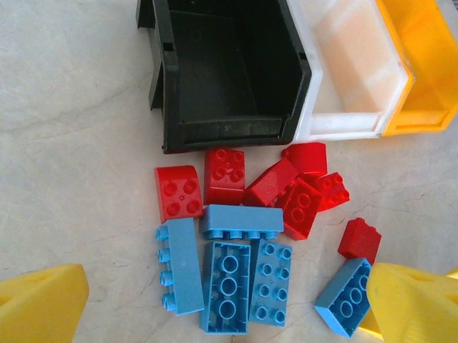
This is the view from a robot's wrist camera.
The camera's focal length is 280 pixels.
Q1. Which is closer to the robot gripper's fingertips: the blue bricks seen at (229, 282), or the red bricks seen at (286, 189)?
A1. The blue bricks

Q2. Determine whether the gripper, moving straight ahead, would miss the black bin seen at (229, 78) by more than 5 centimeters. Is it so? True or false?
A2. False

